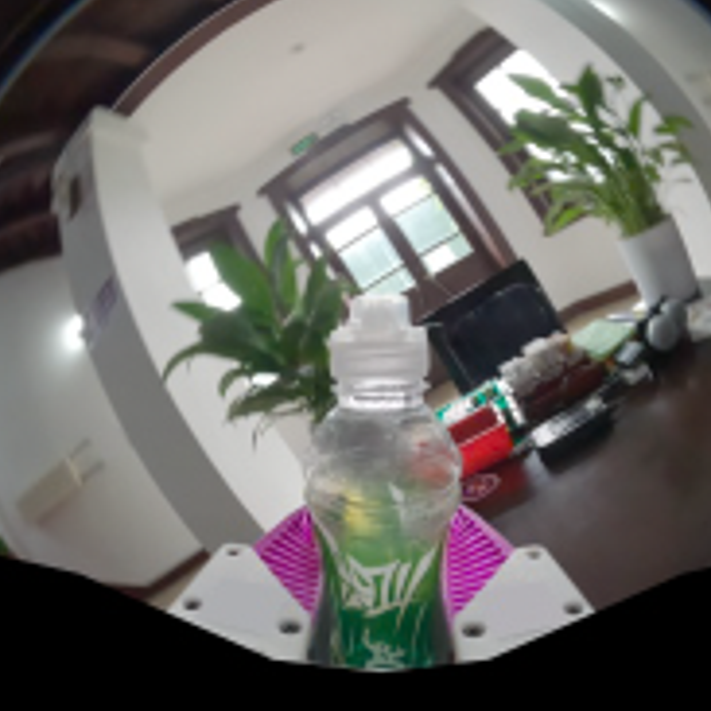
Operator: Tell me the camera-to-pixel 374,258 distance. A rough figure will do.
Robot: 376 cm
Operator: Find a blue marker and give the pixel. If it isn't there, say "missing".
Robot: missing
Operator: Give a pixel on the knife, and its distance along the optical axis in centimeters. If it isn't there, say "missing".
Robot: missing
